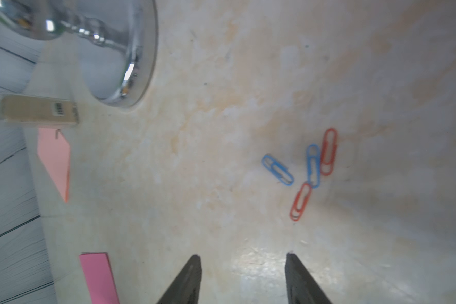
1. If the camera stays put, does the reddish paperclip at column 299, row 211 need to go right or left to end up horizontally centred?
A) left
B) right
A
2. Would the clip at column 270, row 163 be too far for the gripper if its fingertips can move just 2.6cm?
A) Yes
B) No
A
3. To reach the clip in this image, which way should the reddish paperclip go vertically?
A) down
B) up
B
